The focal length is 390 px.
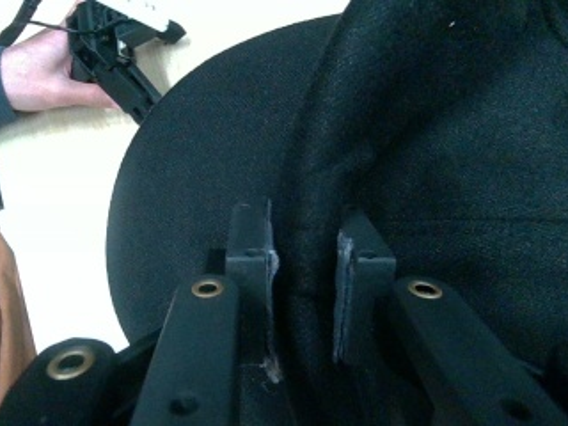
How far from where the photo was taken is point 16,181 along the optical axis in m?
0.376

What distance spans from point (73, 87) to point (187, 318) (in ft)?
1.196

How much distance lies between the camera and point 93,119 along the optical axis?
0.402m

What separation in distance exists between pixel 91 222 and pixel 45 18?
0.745 feet

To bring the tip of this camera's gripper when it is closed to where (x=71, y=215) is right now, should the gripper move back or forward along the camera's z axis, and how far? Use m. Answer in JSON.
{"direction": "forward", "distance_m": 0.265}

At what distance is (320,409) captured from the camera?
0.091 m

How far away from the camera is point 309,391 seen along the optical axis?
9.2 centimetres

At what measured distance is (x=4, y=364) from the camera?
1.175 feet

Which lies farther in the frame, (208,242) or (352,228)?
(208,242)

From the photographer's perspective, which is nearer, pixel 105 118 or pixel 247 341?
pixel 247 341

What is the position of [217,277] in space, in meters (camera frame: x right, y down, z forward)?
(-0.014, 0.013, 0.077)

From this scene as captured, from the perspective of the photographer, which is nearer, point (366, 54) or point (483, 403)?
point (483, 403)

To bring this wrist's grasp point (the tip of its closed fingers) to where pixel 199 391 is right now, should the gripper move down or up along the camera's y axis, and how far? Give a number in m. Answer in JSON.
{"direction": "down", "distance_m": 0.018}

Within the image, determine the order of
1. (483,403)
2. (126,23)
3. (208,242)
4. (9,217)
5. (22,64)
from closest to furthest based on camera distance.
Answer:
1. (483,403)
2. (208,242)
3. (126,23)
4. (22,64)
5. (9,217)

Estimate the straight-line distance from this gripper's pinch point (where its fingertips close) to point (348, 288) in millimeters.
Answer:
35

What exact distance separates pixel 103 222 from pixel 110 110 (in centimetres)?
12.4

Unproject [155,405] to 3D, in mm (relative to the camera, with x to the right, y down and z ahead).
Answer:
(-17, 25, 48)

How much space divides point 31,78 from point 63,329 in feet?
0.776

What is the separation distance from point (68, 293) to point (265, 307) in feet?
1.157

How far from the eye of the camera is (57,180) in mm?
383

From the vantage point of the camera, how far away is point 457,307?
70 millimetres

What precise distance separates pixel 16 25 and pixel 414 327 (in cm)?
43.6

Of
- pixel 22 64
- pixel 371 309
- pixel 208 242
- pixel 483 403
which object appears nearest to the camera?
pixel 483 403

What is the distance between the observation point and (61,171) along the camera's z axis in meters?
0.386

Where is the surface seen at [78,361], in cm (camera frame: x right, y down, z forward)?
(-3.3, 2.4, 5.9)

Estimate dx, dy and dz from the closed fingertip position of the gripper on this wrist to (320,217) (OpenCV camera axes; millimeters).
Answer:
(8, -5, -19)

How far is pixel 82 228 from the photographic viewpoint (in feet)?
1.236
